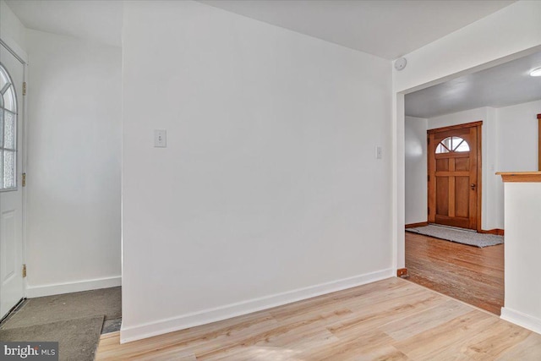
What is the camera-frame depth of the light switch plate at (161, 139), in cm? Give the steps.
Edges: (160, 129), (160, 147)
Real size across the line of sight ~ 12.5 cm
Size in the image = 147 - 129 = 18 px
Focal length ~ 270 px
Distance from the camera = focal length * real size / size in the image = 270 * 12.5 / 18 = 187.5 cm
